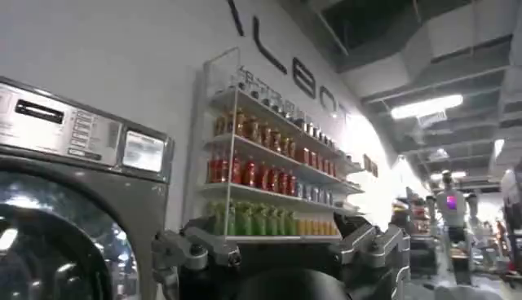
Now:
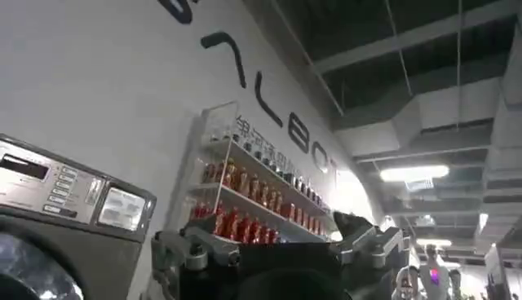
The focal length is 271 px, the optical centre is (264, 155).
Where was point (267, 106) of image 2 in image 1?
[268, 53]
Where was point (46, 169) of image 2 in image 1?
[61, 113]
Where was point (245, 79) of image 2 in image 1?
[243, 27]
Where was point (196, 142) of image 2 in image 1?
[202, 96]
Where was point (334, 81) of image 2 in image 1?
[335, 18]
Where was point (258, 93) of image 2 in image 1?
[258, 40]
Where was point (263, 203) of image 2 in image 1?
[277, 149]
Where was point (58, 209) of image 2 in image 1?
[82, 153]
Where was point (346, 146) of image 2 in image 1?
[353, 88]
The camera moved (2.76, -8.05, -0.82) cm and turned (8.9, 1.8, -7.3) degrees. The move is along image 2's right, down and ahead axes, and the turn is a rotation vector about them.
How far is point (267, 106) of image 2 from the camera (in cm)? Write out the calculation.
Same point in image 1: (268, 53)
Lens distortion: small
With the camera's turn undone = (268, 53) rotated by (-8.9, -1.8, 7.3) degrees = (269, 99)
Shift in y = 99 - 106 = -7 px, too small to triangulate
Estimated depth ≈ 306.6 cm
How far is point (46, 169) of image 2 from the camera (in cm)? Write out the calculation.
Same point in image 1: (61, 113)
Lens distortion: small
With the camera's turn undone = (61, 113) rotated by (-8.9, -1.8, 7.3) degrees = (56, 129)
Shift in y = 129 - 169 = -40 px
Pixels from centre = 129 - 155 = -26 px
Depth = (focal length * move down - pixels from centre * move ahead) / shift = (271 * (-8.05) - (-26) * (-0.82)) / (-40) = (-2181.55 - 21.32) / (-40) = -2202.87 / (-40) = 55.1 cm
